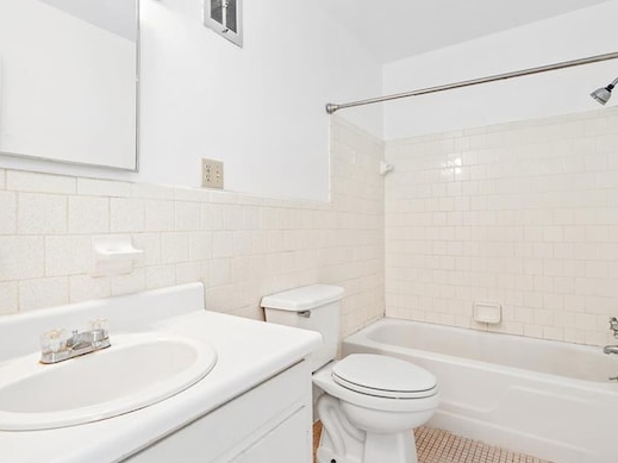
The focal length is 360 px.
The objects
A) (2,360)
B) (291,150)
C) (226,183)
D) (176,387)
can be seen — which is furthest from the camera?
(291,150)

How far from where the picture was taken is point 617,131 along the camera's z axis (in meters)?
2.08

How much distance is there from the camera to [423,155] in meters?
2.68

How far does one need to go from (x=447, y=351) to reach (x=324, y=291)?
4.14ft

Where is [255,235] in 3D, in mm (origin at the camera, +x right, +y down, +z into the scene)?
(-241, 15, 1604)

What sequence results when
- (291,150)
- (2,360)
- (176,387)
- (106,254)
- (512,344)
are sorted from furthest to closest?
(512,344) → (291,150) → (106,254) → (2,360) → (176,387)

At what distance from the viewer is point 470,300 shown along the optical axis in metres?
2.50

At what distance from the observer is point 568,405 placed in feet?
5.40

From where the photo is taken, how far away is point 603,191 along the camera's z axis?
6.93 feet

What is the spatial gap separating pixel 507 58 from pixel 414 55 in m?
0.64

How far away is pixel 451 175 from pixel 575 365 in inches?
54.6

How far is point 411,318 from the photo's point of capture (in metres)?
2.71

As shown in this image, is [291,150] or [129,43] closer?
[129,43]

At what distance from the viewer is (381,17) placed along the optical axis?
7.30 ft

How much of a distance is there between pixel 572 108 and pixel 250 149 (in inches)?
79.6

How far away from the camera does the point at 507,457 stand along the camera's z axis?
1724 mm

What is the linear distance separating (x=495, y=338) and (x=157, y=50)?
97.1 inches

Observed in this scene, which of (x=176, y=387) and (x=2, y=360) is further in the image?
(x=2, y=360)

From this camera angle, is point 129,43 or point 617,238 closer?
point 129,43

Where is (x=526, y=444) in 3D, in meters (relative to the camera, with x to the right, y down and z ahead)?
(1.05, 1.02, 1.73)

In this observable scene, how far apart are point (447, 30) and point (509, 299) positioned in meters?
1.85

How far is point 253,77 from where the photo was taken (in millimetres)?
1620

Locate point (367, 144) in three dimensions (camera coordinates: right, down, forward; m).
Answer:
(0.42, -0.63, 2.59)
